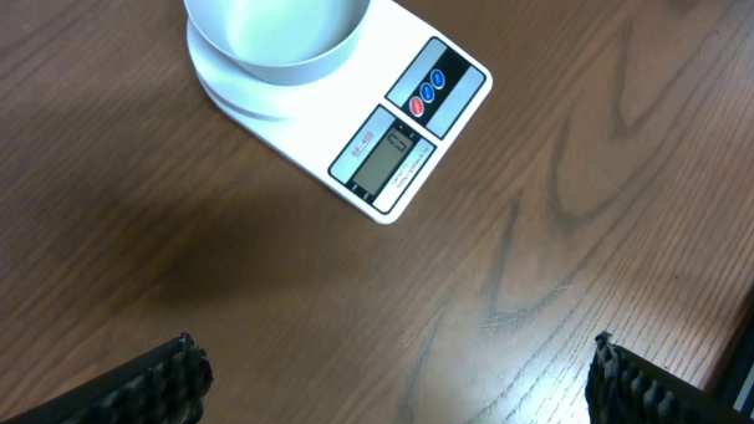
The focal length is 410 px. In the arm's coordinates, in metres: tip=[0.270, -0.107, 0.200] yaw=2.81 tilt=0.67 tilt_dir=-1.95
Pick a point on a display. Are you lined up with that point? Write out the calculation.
Display: pixel (396, 143)
Going straight down, the gripper lands at: (389, 329)
Offset right in the image ≈ 0.003 m
Offset up in the image ≈ 0.136 m
Image right, in the arm's axes = (cos(yaw), sin(yaw)) = (cos(2.81), sin(2.81)) = (-0.946, 0.326)
Image up, in the arm's axes = (-sin(yaw), cos(yaw)) = (-0.326, -0.946)
Move = offset right · image right + offset up · image up = 0.003 · (-0.946, 0.326) + 0.136 · (-0.326, -0.946) = (-0.047, -0.128) m
Target = tip + move = (0.270, -0.107) + (-0.047, -0.128) = (0.223, -0.235) m
Distance to move = √((-0.047)² + (-0.128)²) = 0.136 m
Lined up (within 0.02 m)? 0.136 ≥ 0.02, so no
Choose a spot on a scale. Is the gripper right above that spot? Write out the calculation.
Scale: pixel (366, 124)
Going straight down, the gripper lands at: (389, 329)
Offset right in the image ≈ -0.021 m
Offset up in the image ≈ 0.149 m
Image right, in the arm's axes = (cos(yaw), sin(yaw)) = (cos(2.81), sin(2.81)) = (-0.946, 0.326)
Image up, in the arm's axes = (-sin(yaw), cos(yaw)) = (-0.326, -0.946)
Move = offset right · image right + offset up · image up = -0.021 · (-0.946, 0.326) + 0.149 · (-0.326, -0.946) = (-0.029, -0.148) m
Target = tip + move = (0.270, -0.107) + (-0.029, -0.148) = (0.241, -0.255) m
Distance to move = √((-0.029)² + (-0.148)²) = 0.151 m
Lined up (within 0.02 m)? 0.151 ≥ 0.02, so no
